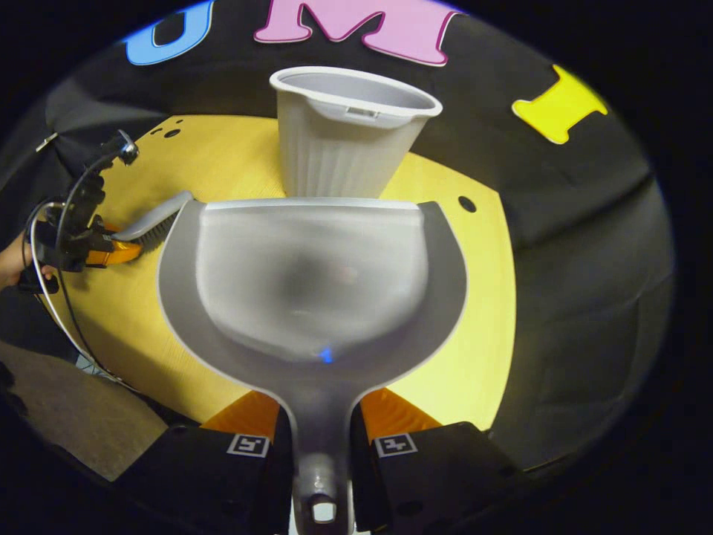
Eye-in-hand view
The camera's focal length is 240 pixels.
> What depth would a depth sensor at the camera report for point [310, 362]?
About 142 mm.
> Do you think the grey dustpan @ [311, 282] or the bin @ [345, 141] is closer to the camera?
The closer one is the grey dustpan.
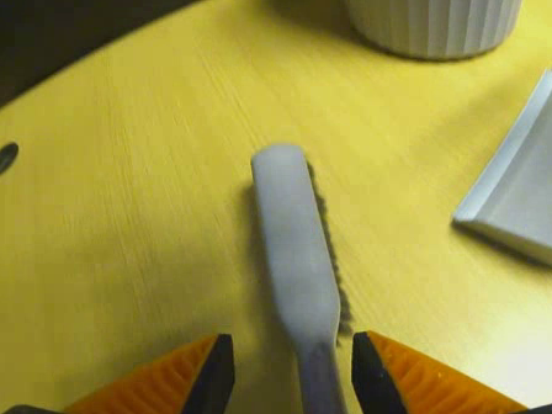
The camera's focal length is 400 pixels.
> What depth would a depth sensor at the camera report for the small broom @ [301, 255]?
About 195 mm.
